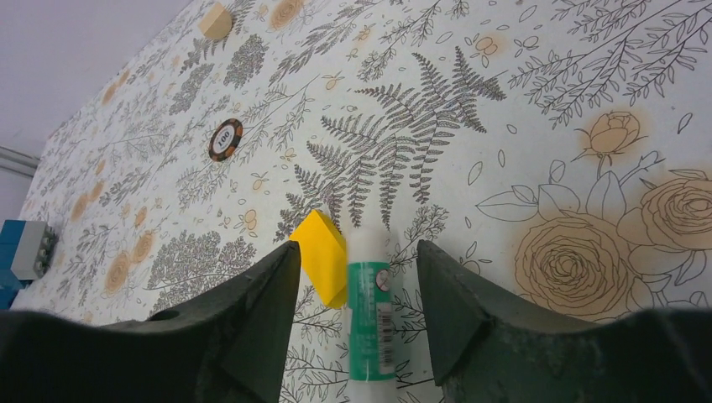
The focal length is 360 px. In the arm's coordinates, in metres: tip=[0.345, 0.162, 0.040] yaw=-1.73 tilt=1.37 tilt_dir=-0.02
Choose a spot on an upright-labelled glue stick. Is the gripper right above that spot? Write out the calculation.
Upright-labelled glue stick: at (372, 369)
Spot straight below the gripper: (379, 260)
Gap right in the image ≈ -0.005 m
Gap up in the image ≈ -0.044 m
Image right, in the arm's axes = (cos(yaw), sin(yaw)) = (cos(-1.73), sin(-1.73)) = (-0.159, -0.987)
Image up, in the arm's axes = (-sin(yaw), cos(yaw)) = (0.987, -0.159)
Move = gap right × image right + gap up × image up = -0.005 × (-0.159, -0.987) + (-0.044) × (0.987, -0.159) = (-0.043, 0.012) m
Goal = tip + move = (0.345, 0.162) + (-0.043, 0.012) = (0.302, 0.174) m
Distance to move = √((-0.043)² + 0.012²) = 0.045 m
Lined up (within 0.02 m)? 0.045 ≥ 0.02, so no
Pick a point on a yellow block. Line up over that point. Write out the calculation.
Yellow block: at (322, 243)
Spot straight below the gripper: (379, 260)
Gap right in the image ≈ -0.037 m
Gap up in the image ≈ 0.016 m
Image right, in the arm's axes = (cos(yaw), sin(yaw)) = (cos(-1.73), sin(-1.73)) = (-0.159, -0.987)
Image up, in the arm's axes = (-sin(yaw), cos(yaw)) = (0.987, -0.159)
Move = gap right × image right + gap up × image up = -0.037 × (-0.159, -0.987) + 0.016 × (0.987, -0.159) = (0.022, 0.034) m
Goal = tip + move = (0.345, 0.162) + (0.022, 0.034) = (0.367, 0.196) m
Distance to move = √(0.022² + 0.034²) = 0.040 m
Lined up already (within 0.02 m)? 0.040 ≥ 0.02, so no
